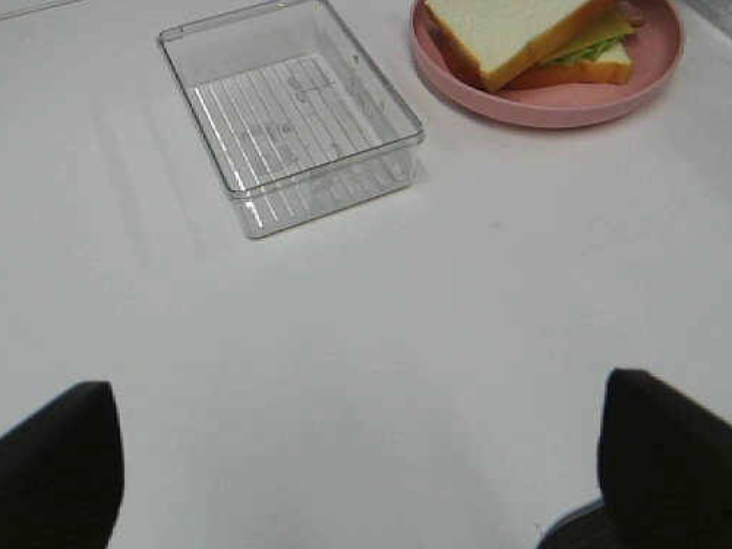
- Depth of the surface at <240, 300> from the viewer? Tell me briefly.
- Looks like 43.6 cm.
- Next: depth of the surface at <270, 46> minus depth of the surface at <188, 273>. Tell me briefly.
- 12.0 cm, approximately.
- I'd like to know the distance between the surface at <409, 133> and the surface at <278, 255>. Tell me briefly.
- Around 11.9 cm, point to point.
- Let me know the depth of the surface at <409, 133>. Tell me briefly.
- Depth: 47.8 cm.
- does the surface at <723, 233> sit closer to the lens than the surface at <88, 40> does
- yes
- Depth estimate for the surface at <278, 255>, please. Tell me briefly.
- 45.9 cm.
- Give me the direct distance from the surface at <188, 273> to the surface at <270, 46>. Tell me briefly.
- Looks like 22.1 cm.
